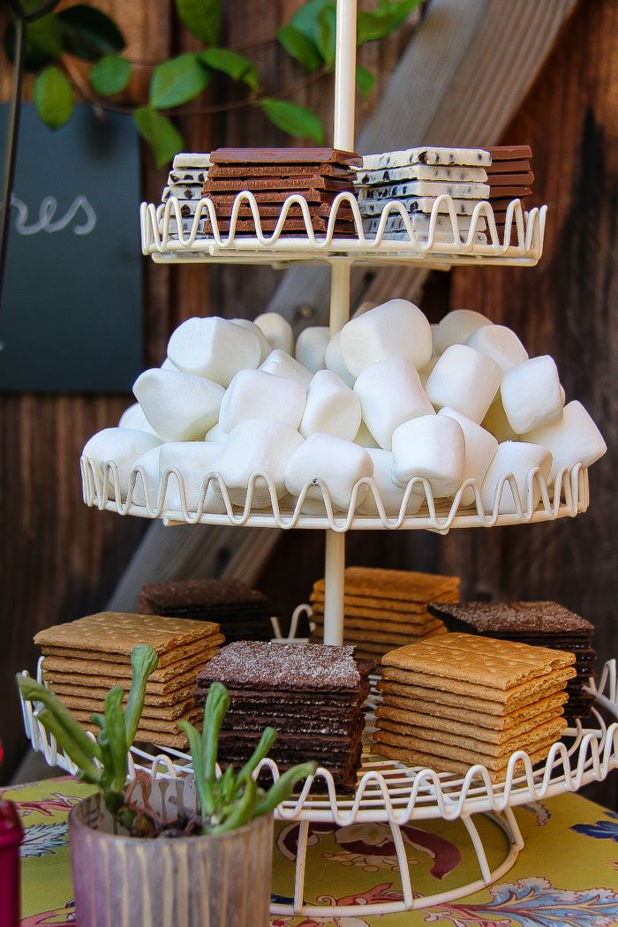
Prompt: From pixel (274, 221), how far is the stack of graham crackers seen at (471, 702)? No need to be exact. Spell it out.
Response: eight inches

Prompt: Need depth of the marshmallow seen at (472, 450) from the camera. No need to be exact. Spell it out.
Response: twenty-five inches

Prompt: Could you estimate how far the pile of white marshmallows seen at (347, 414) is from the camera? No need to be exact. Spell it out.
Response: twenty-five inches

